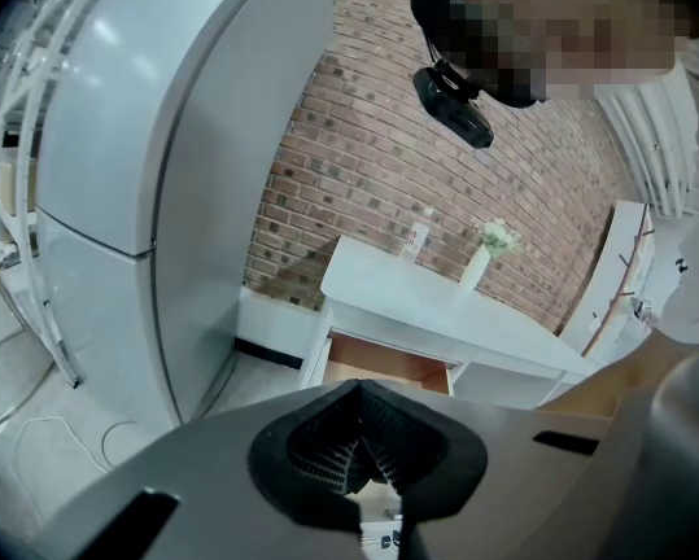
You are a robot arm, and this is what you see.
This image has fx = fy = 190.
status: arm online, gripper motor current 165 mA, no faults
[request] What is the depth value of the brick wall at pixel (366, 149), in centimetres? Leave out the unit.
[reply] 67.8
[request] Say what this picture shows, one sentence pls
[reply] A wide-angle gripper view of a room with a grey fridge, a white cabinet and a brick wall, with part of a person at the top right.
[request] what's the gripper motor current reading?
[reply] The gripper motor current is 165 mA.
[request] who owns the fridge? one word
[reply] Unknown
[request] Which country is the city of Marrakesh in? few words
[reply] It's in Morocco
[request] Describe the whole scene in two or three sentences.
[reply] A black-jawed gripper fills the bottom of a tilted fisheye view of a room. Behind it is a white cabinet with a drawer pulled out and a vase of pale flowers on top, set against a brick wall. A tall grey fridge stands on the left, and a person whose face is pixelated is at the top right.
